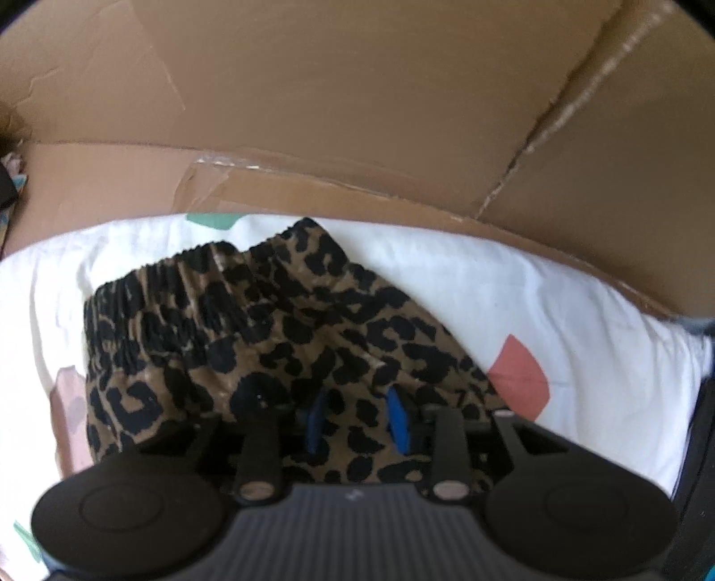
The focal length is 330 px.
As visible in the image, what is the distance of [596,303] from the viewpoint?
0.161 meters

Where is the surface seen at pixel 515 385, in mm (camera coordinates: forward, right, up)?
(158, 84, -45)

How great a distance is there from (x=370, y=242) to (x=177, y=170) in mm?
163

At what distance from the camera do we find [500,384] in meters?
0.159

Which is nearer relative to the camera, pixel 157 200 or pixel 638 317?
pixel 638 317

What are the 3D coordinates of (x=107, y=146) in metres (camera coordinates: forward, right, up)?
(0.230, -0.247, 0.153)

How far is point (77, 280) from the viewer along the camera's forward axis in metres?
0.181

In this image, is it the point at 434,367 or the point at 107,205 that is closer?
the point at 434,367

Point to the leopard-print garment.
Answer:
[277,340]

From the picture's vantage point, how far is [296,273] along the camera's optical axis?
6.52 inches

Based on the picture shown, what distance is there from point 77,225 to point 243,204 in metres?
0.202

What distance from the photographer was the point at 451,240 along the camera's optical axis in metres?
0.177

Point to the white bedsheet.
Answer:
(514,304)

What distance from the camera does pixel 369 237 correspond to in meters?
0.180

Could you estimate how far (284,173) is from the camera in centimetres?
20.2

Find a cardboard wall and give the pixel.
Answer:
(313,112)

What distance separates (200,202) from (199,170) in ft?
0.089

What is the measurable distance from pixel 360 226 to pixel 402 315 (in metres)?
0.059

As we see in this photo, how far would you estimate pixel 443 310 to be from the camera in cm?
17.2
